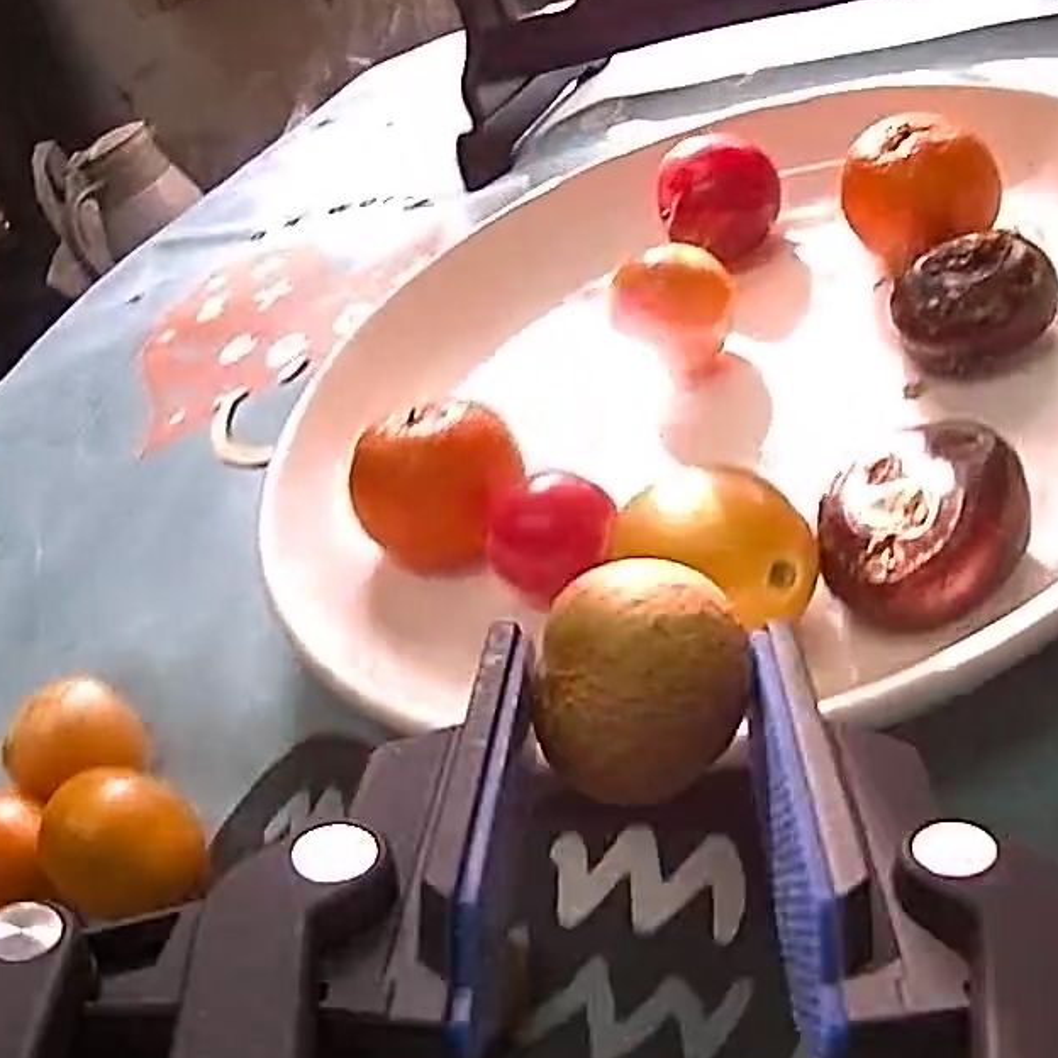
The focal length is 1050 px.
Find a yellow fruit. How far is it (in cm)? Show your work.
Location: (719, 519)
Edges: (639, 493), (816, 583)
Size in pixels = √((816 − 639)² + (583 − 493)²) = 199 px
Physical size ≈ 3.6 cm
Depth = focal length × physical size / size in pixels = 1050 × 3.6 / 199 = 19.0 cm
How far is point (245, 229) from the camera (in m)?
0.535
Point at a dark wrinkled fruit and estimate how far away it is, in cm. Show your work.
Location: (926, 519)
Edges: (832, 589), (1021, 466)
Size in pixels = √((1021 − 832)² + (589 − 466)²) = 225 px
Physical size ≈ 4.1 cm
Depth = focal length × physical size / size in pixels = 1050 × 4.1 / 225 = 19.1 cm
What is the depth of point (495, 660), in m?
0.112
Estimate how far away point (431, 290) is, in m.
0.336
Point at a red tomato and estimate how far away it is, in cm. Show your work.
Location: (550, 528)
Edges: (503, 576), (594, 485)
Size in pixels = √((594 − 503)² + (576 − 485)²) = 129 px
Physical size ≈ 2.8 cm
Depth = focal length × physical size / size in pixels = 1050 × 2.8 / 129 = 22.8 cm
